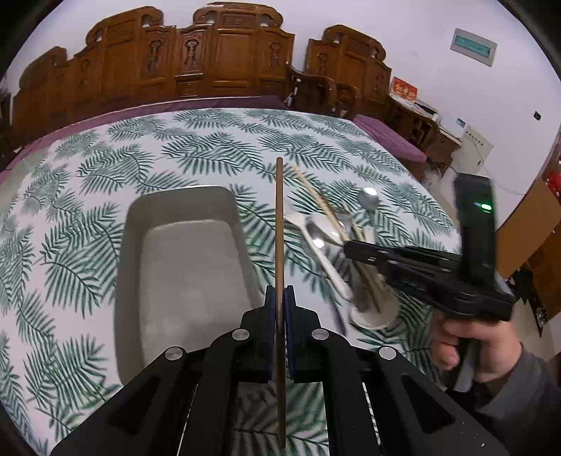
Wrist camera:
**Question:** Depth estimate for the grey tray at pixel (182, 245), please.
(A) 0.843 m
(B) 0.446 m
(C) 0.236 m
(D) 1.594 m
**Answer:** C

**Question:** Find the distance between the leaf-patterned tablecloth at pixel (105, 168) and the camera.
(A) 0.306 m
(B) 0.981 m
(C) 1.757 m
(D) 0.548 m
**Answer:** A

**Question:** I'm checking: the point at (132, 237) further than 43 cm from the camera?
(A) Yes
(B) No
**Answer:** B

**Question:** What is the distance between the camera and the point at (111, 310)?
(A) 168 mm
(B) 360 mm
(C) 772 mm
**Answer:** A

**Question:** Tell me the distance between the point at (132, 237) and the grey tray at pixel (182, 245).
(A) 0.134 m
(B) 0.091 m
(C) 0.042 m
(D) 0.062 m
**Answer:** D

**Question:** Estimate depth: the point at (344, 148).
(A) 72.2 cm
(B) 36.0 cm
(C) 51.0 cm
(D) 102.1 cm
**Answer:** C

